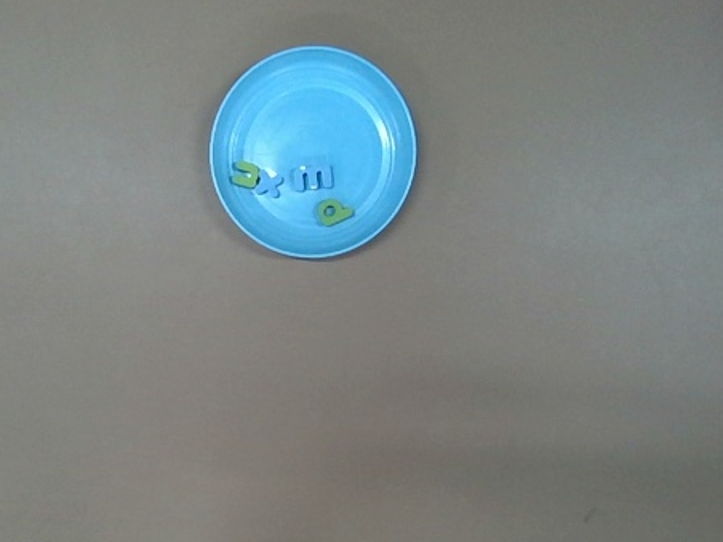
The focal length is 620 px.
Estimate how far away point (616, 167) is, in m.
0.62
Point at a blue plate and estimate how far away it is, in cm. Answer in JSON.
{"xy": [314, 136], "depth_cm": 61.8}
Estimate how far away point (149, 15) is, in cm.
61.1
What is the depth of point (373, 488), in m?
0.67
